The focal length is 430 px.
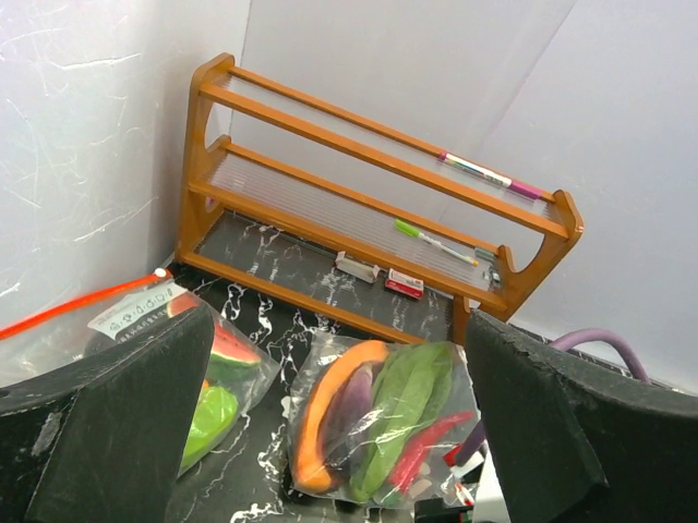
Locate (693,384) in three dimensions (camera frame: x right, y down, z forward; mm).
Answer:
(713, 243, 856)

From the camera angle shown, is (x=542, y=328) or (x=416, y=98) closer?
(x=416, y=98)

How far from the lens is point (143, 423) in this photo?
0.100 m

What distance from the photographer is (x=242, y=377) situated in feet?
1.654

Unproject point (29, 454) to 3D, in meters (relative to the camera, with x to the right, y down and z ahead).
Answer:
(-0.047, 0.029, 0.064)

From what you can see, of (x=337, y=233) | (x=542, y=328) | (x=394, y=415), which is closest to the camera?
(x=394, y=415)

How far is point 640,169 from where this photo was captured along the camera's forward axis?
2.140 feet

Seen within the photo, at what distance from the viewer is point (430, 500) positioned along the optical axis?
30.4 cm

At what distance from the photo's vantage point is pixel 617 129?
62.8cm

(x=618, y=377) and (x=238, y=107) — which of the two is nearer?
(x=618, y=377)

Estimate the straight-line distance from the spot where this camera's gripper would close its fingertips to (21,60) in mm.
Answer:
331

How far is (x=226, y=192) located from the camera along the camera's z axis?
1.903ft

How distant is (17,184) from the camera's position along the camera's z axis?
0.355 m

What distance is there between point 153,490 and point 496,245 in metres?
0.752

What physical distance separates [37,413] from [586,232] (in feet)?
2.669

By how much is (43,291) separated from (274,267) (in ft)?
1.155

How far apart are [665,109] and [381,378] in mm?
555

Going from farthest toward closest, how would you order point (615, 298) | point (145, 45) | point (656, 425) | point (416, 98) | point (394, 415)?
point (615, 298), point (416, 98), point (394, 415), point (145, 45), point (656, 425)

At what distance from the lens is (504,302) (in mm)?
600

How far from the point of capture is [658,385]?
83.7 cm

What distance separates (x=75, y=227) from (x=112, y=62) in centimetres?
17.3

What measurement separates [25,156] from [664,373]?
42.98 inches

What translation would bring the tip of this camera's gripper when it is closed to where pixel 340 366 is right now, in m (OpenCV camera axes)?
(0.002, 0.120, 0.433)

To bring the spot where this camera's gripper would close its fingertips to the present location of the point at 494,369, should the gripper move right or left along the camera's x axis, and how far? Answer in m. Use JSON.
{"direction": "right", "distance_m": 0.045}

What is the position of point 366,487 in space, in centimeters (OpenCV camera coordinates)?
(2.9, 24.7, 47.1)

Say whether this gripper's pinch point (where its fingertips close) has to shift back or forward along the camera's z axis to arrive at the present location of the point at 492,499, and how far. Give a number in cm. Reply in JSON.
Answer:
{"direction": "forward", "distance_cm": 11.8}
